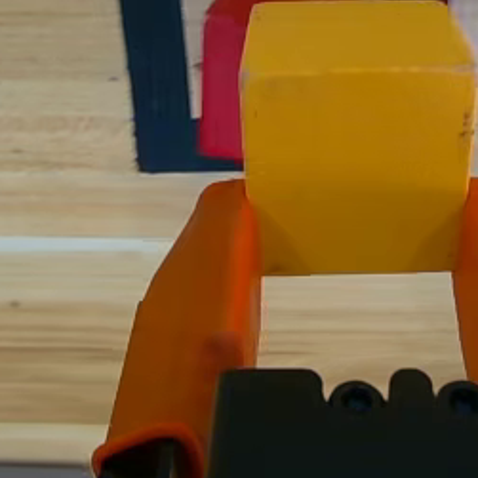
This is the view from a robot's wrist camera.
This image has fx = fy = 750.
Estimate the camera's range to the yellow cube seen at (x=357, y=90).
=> 4.9 inches
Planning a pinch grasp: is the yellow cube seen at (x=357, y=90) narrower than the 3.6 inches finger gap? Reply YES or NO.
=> YES
